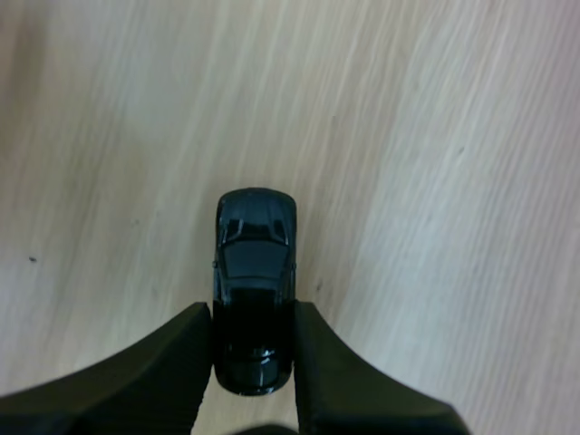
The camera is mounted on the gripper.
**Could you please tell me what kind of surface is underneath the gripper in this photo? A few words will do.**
A light wood-grain surface

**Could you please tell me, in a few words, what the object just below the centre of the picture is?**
A black toy car

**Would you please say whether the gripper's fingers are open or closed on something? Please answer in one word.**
Closed

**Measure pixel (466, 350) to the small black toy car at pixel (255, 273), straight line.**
9.6 centimetres

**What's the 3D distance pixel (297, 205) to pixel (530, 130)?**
9.9 centimetres

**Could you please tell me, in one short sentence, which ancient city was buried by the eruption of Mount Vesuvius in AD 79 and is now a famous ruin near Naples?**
The city was Pompeii.

